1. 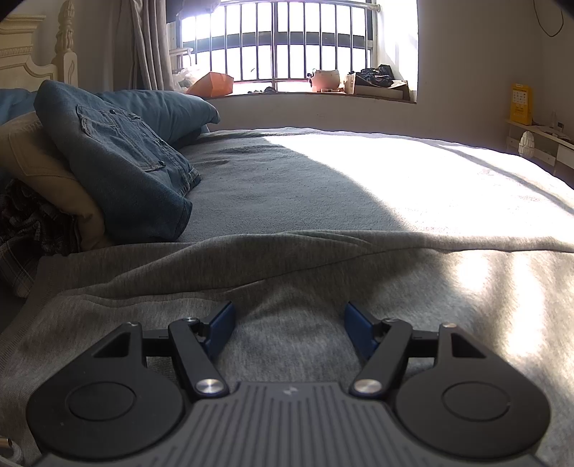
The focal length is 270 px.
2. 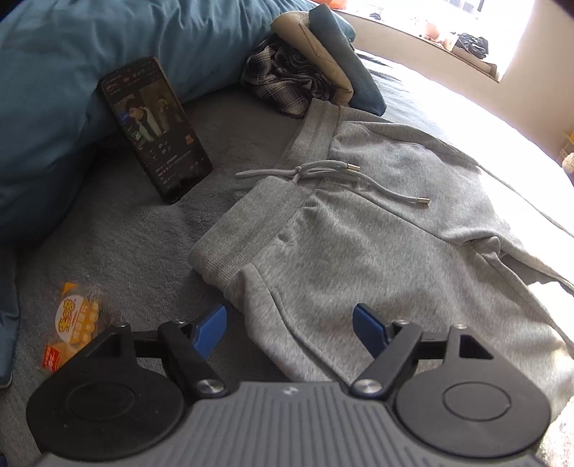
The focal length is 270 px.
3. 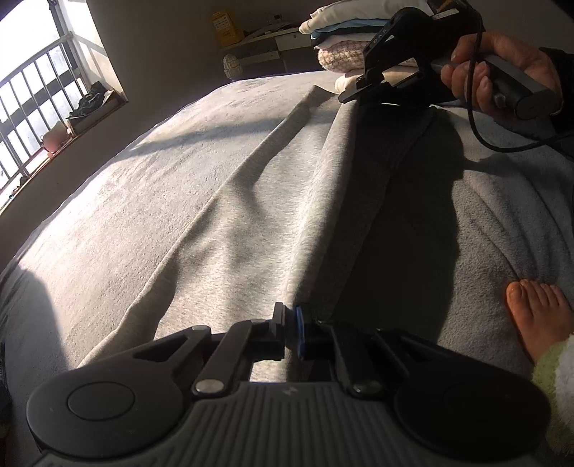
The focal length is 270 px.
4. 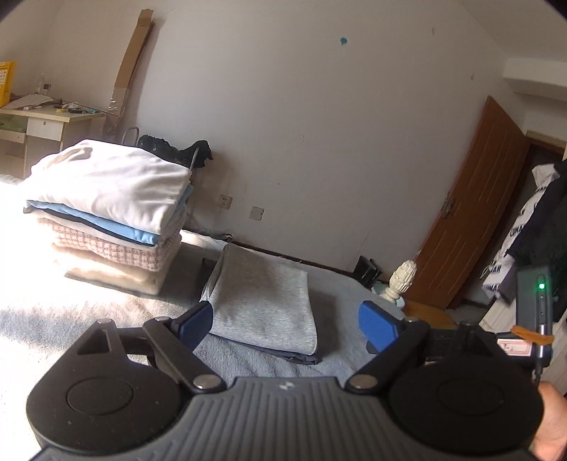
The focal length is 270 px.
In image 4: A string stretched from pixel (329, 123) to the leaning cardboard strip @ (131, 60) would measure 132.7 centimetres.
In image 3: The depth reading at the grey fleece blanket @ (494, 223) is 21.3 centimetres.
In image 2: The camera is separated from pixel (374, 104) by 41.9 centimetres.
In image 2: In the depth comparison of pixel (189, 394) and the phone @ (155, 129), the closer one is pixel (189, 394).
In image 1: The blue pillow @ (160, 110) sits 50.6 centimetres from the camera.
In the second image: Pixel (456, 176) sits 37.5 centimetres from the camera.
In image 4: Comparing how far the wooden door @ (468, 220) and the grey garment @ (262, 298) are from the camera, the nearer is the grey garment.
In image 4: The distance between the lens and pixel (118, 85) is 115.2 centimetres.
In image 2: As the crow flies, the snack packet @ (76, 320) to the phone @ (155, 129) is 20.4 centimetres.
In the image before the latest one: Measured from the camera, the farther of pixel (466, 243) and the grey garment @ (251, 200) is the grey garment @ (251, 200).
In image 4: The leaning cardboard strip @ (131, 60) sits 111.1 centimetres from the camera.
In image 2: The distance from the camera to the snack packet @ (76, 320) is 15.2 centimetres.
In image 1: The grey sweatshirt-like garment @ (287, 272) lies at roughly 18.2 centimetres from the camera.
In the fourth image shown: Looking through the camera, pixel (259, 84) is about 137.8 centimetres away.
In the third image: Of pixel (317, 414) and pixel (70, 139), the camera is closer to pixel (317, 414).
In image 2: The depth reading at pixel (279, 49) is 37.7 centimetres.
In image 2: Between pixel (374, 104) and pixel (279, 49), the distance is 19.8 centimetres.
